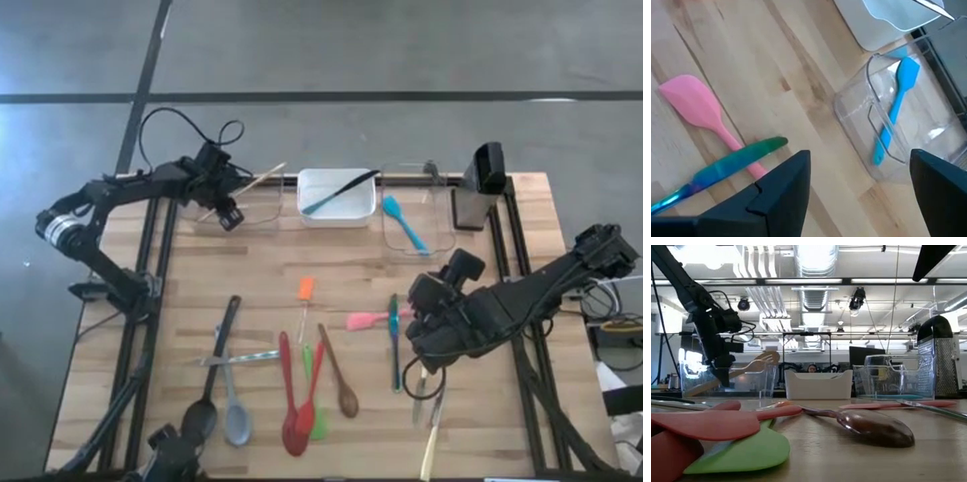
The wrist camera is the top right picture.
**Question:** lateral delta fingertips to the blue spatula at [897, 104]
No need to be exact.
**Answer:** 3in to the right

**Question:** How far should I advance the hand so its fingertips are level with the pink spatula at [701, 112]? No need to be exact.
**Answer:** 7in

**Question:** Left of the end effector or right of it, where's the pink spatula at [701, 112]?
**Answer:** Left

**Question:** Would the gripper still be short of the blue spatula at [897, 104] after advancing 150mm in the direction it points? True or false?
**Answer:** True

